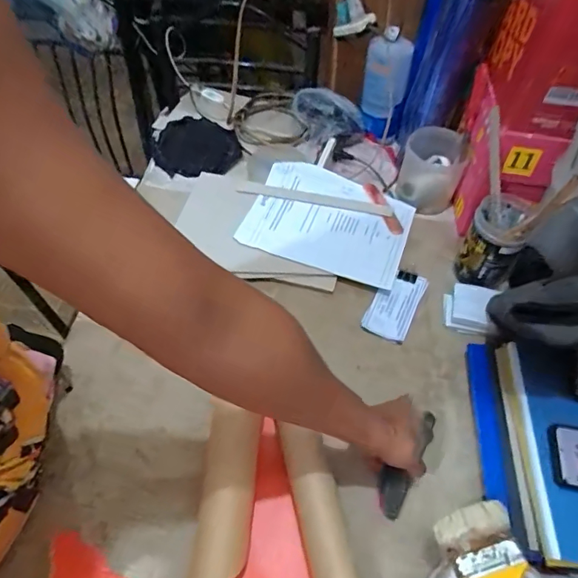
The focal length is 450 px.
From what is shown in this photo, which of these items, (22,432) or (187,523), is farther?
(187,523)

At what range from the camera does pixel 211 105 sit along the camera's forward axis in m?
1.059

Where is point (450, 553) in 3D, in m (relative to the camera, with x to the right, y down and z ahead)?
(0.168, 0.275, 0.445)

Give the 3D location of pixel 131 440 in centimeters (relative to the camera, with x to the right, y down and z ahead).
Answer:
(-20.3, 19.8, 59.0)

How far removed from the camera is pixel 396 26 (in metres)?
0.838

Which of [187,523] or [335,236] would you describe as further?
[335,236]

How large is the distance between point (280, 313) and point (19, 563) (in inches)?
17.45

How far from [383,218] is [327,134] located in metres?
0.258

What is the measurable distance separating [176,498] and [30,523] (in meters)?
0.165

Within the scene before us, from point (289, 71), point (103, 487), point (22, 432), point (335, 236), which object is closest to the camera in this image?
point (22, 432)

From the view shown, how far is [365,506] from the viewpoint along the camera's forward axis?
21.52 inches

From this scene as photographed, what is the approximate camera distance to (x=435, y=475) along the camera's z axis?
0.574m

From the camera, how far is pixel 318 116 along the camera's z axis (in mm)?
915

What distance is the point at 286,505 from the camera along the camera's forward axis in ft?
1.807

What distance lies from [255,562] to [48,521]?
0.820 feet

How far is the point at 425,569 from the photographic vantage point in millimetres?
500

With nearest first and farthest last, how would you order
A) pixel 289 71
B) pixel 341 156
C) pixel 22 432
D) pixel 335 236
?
pixel 22 432, pixel 335 236, pixel 341 156, pixel 289 71

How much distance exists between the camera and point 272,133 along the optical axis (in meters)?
0.953

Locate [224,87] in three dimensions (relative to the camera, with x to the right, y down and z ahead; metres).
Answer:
(-0.146, -0.465, 1.081)

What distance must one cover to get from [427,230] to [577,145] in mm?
280

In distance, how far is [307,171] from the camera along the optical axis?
85.8 centimetres

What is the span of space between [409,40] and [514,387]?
658 mm

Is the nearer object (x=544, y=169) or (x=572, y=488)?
(x=572, y=488)
